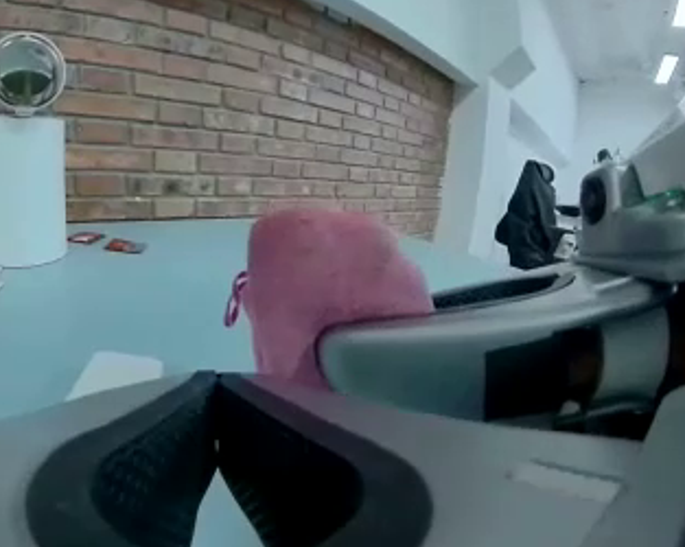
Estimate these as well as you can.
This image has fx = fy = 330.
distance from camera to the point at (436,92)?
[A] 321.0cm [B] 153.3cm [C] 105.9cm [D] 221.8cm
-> B
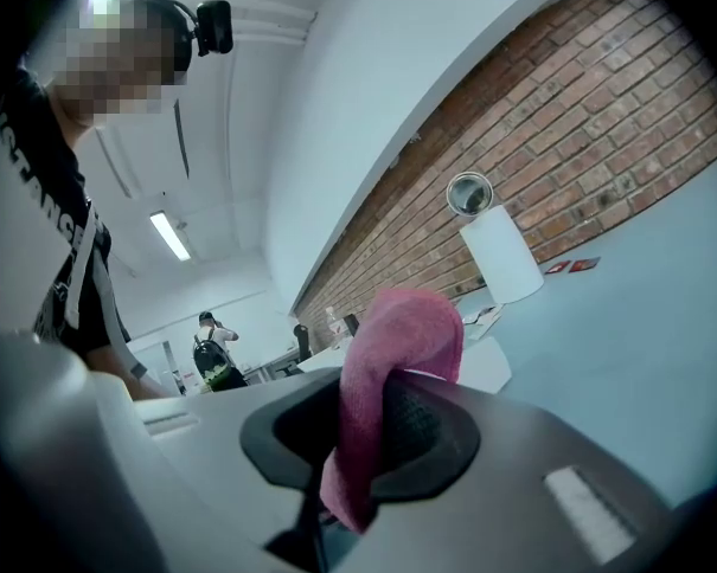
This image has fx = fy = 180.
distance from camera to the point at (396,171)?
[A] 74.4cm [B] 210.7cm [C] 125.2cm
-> A
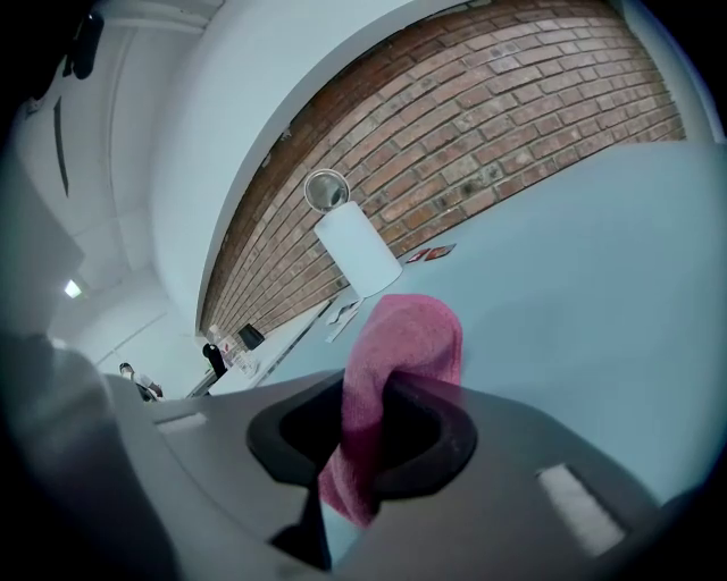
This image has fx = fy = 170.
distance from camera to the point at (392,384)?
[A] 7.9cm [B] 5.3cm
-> A
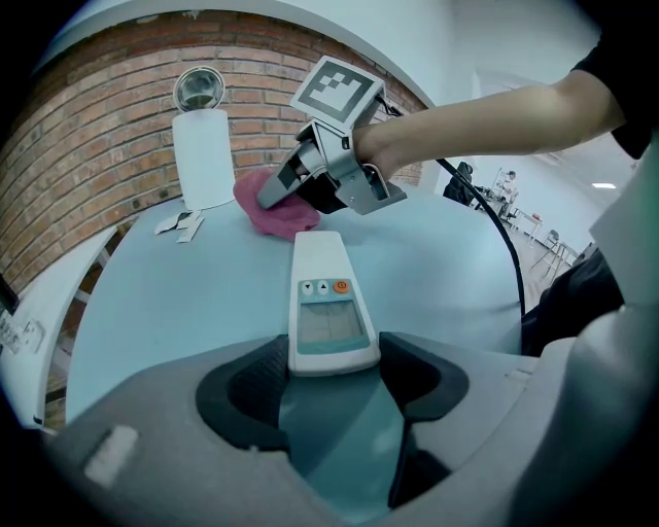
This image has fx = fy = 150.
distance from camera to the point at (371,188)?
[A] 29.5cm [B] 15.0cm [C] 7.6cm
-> B
